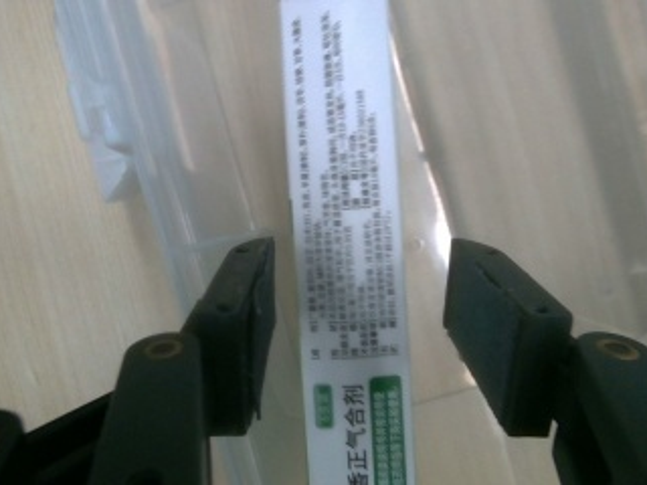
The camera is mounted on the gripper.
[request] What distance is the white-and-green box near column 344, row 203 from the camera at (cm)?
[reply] 10.7 cm
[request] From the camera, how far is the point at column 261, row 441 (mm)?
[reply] 209 mm
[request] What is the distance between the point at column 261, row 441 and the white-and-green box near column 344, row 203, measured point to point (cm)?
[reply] 15.1 cm
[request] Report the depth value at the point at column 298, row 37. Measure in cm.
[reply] 10.5 cm
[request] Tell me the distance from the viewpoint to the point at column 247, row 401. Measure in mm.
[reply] 75 mm
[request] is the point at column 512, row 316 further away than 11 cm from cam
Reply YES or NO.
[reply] NO
